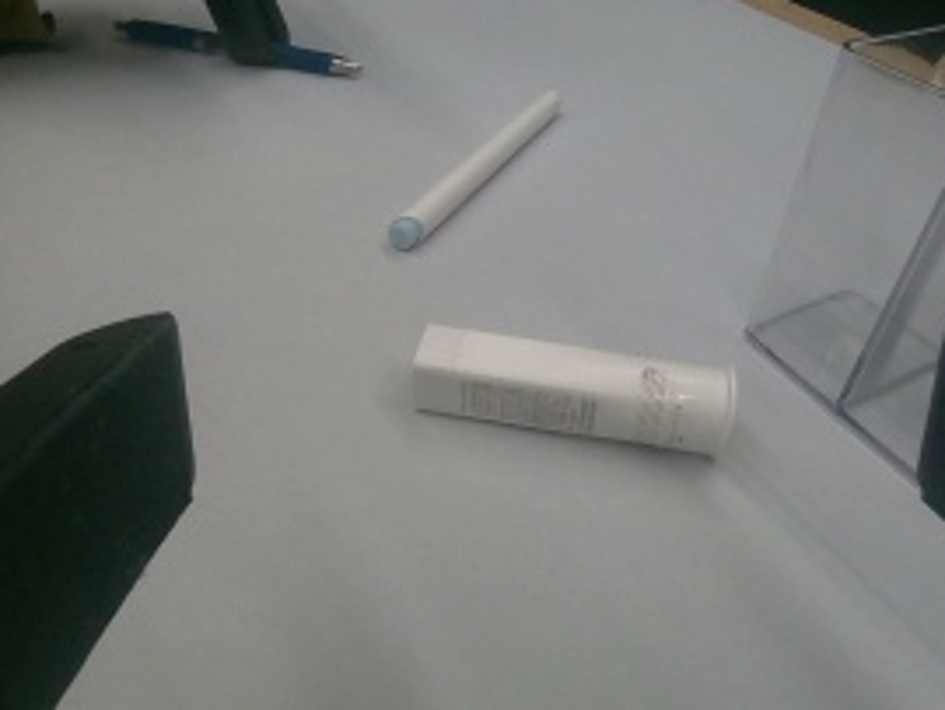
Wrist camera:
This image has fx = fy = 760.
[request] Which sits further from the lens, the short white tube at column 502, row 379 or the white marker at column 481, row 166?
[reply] white marker
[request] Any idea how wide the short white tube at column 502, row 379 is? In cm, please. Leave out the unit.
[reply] 2.3
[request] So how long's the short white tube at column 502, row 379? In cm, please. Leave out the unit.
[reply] 8.7
